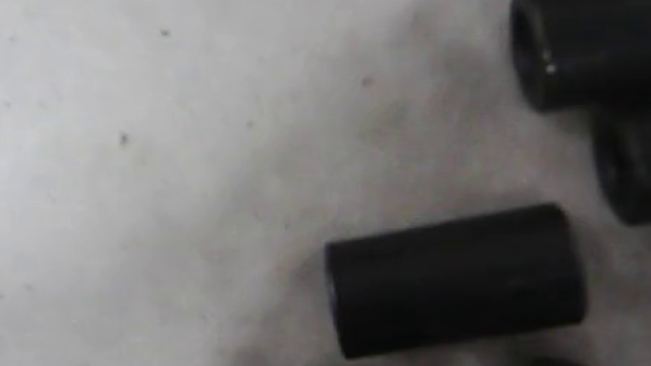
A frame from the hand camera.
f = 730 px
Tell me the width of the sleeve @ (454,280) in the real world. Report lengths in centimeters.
1.6 centimeters

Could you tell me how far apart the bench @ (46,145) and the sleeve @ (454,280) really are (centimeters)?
6.4 centimeters

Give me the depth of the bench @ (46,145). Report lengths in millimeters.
111 millimeters

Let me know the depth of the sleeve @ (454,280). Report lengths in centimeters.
9.5 centimeters

